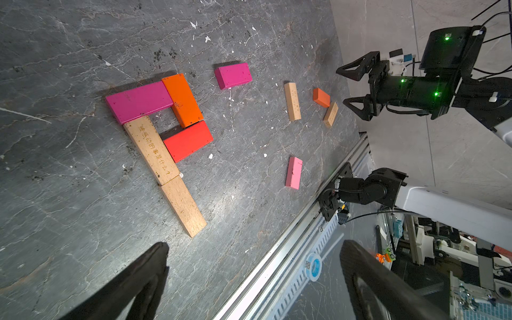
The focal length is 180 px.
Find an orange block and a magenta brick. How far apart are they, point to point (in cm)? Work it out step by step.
Orange block: pixel (185, 108), depth ≈ 23.2 cm
Magenta brick: pixel (132, 103), depth ≈ 19.4 cm
Gap in the image plane ≈ 4.4 cm
Depth gap = 23.2 − 19.4 = 3.8 cm
Distance = √(gap in the image plane² + depth gap²) = √(4.4² + 3.8²) = 5.8 cm
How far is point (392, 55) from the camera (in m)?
0.423
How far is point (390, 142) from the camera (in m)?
0.657
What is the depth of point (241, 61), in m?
0.315
